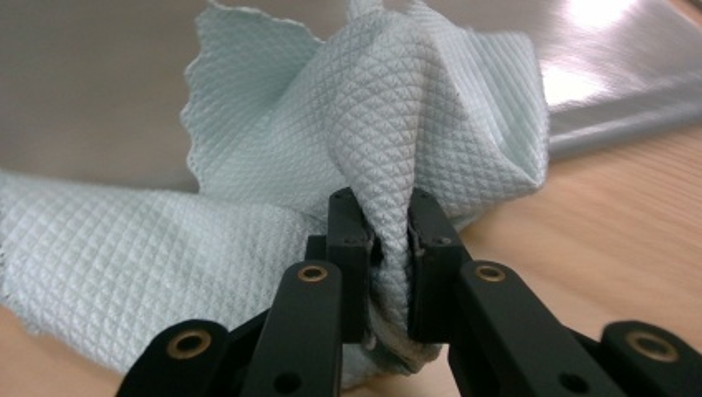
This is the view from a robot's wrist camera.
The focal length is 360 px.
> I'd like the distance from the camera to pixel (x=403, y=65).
0.088m.
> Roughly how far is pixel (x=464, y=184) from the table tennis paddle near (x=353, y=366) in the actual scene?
Not in this picture.
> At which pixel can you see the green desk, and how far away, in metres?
No green desk visible.
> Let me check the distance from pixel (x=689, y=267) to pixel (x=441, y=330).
0.098m.
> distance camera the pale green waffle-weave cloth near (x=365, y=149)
0.089m.
